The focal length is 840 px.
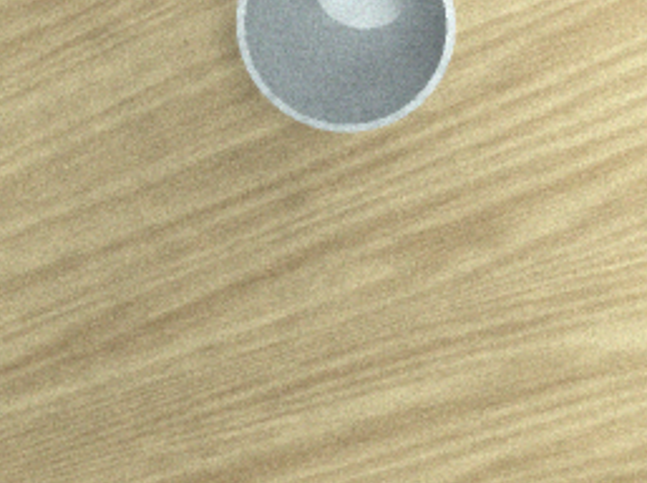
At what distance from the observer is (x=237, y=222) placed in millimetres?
448

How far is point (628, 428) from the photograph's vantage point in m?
0.48

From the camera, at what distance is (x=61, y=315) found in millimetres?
493

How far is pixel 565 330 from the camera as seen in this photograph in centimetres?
45.6

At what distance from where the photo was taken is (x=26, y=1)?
401 millimetres

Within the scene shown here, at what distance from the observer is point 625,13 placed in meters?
0.37

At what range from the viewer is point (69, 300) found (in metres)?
0.49
